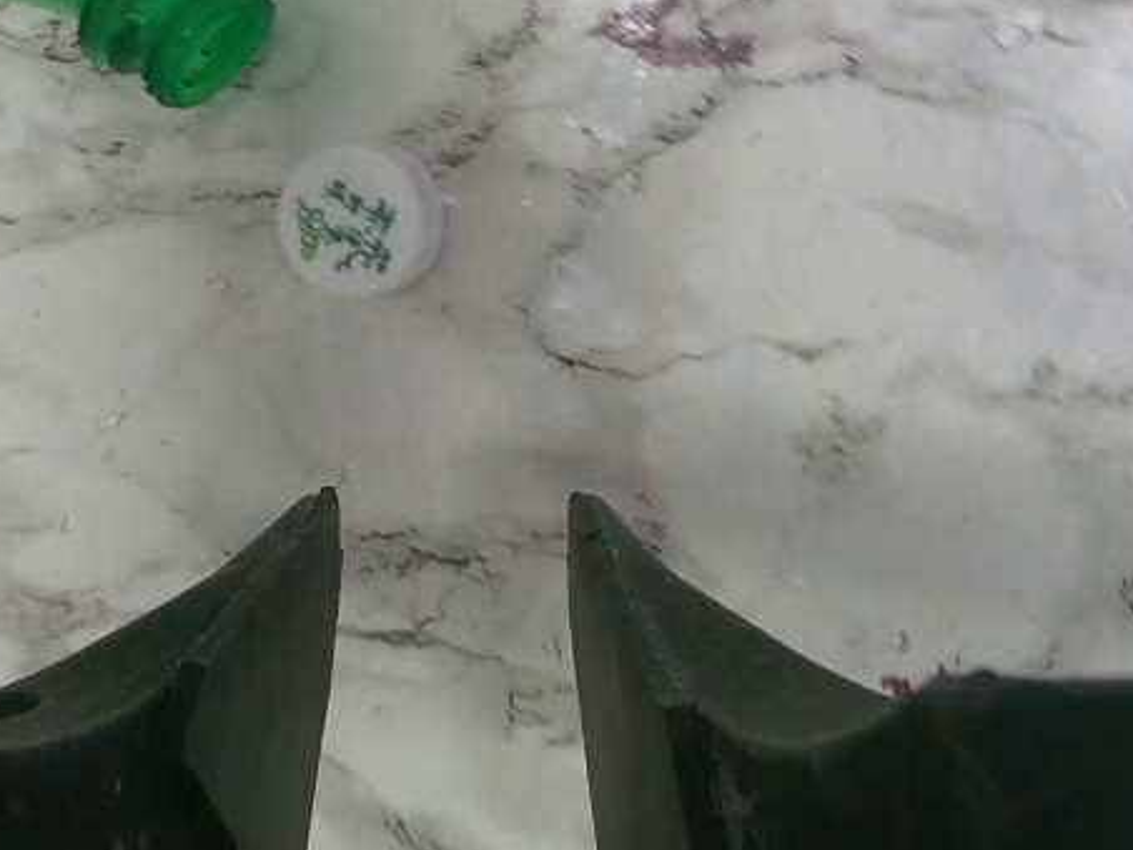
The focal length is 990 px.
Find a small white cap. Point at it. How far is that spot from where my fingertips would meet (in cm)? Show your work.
Where the fingertips would meet: pixel (450, 525), depth: about 14.9 cm
Small white cap: pixel (362, 206), depth: about 18.4 cm
Ahead = object depth - fingertip depth = 18.4 - 14.9 = 3.5 cm
Right of the fingertips: about -1.8 cm
Down from the fingertips: about -5.5 cm
Distance = sqrt(ahead^2 + right^2 + down^2) = sqrt(3.5^2 + (-1.8)^2 + (-5.5)^2) = 6.8 cm
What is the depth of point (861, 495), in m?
0.183
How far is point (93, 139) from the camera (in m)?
0.206
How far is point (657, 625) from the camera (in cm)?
9.3
